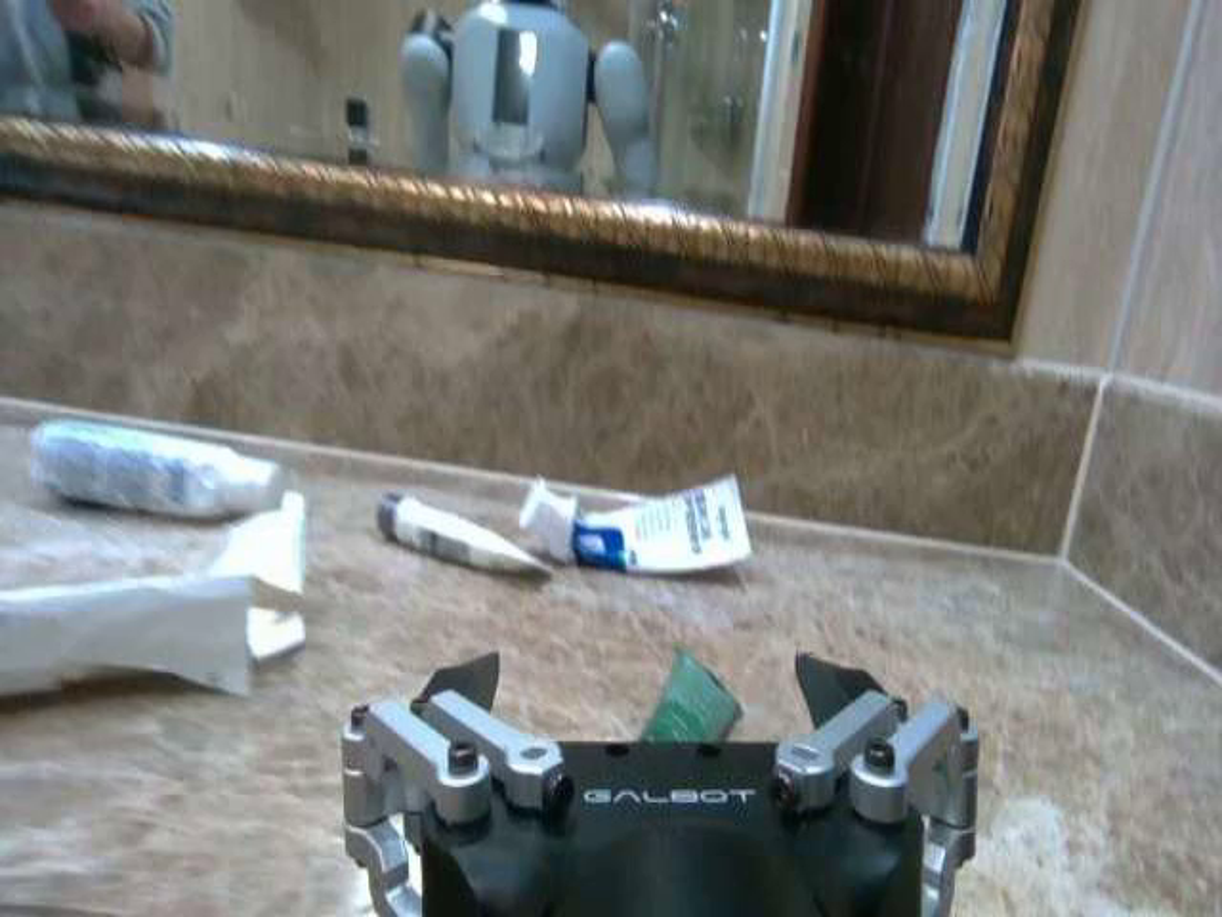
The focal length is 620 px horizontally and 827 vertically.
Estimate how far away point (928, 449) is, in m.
0.513
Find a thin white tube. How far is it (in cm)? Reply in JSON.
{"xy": [457, 537], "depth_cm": 38.6}
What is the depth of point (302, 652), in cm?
29.3
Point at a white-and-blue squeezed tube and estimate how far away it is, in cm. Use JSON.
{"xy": [650, 530], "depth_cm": 43.2}
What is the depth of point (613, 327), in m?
0.507
